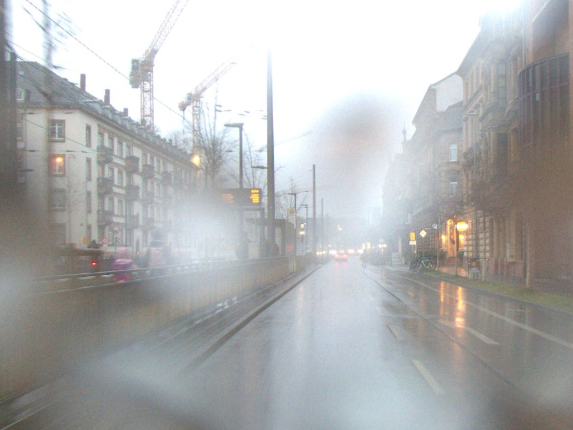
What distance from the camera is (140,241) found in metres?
16.0

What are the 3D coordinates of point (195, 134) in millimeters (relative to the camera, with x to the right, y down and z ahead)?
(-2297, -1957, 21735)

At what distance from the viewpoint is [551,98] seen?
37.0m

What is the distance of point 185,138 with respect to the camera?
21.8 metres

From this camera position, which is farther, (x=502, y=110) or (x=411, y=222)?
(x=411, y=222)

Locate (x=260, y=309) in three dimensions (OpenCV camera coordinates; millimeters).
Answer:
(-627, 2193, 20391)

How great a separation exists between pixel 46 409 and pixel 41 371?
0.35m

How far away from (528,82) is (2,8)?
35.1m

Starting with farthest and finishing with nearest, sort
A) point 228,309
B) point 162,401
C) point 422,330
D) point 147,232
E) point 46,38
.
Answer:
point 422,330 > point 228,309 > point 147,232 > point 46,38 > point 162,401

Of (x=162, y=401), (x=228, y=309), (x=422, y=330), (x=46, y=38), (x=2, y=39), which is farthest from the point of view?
(x=422, y=330)

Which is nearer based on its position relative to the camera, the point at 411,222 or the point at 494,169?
the point at 494,169

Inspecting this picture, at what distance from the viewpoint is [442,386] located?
967cm

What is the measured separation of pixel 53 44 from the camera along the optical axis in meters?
9.65

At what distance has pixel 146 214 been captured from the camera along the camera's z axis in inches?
627

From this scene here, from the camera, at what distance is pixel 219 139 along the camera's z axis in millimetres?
21653

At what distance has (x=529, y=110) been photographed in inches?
1533

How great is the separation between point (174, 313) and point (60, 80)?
4.10 m

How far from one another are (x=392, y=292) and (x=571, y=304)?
46556 mm

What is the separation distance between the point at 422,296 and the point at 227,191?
4294 centimetres

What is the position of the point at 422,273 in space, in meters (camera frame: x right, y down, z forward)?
(11.48, 4.77, 70.29)

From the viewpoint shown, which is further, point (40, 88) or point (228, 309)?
point (228, 309)

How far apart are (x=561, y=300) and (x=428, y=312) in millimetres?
45074

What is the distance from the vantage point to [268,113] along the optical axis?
122 feet
